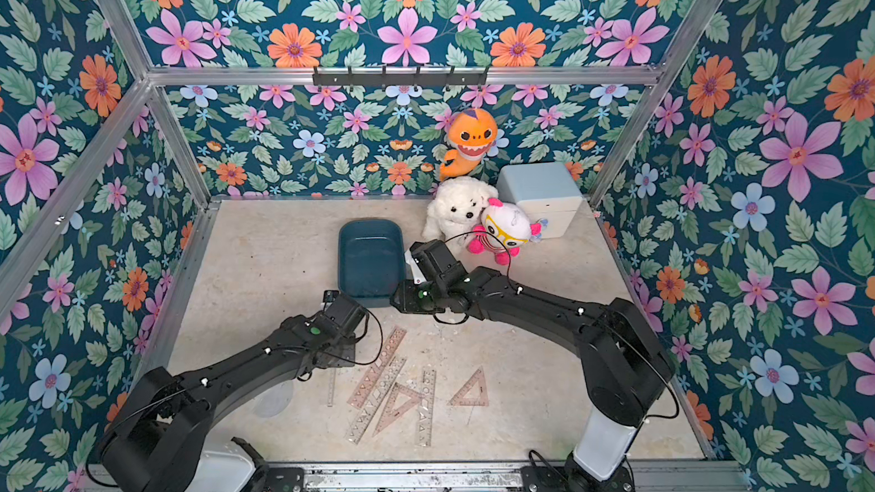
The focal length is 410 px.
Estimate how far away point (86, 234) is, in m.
0.801
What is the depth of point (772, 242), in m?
0.718
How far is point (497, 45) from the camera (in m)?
0.915
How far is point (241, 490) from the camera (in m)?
0.631
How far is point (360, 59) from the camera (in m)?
0.940
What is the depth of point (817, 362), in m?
0.646
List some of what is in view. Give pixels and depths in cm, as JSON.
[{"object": "pink set square triangle", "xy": [389, 414], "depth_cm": 84.1}, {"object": "small pink triangle ruler", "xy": [460, 399], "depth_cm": 86.1}, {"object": "black hook rail", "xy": [350, 78], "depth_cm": 93.5}, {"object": "orange dinosaur plush toy", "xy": [472, 133], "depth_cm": 98.0}, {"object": "clear short ruler", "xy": [426, 409], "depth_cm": 84.7}]
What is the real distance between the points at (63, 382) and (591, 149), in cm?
133.2
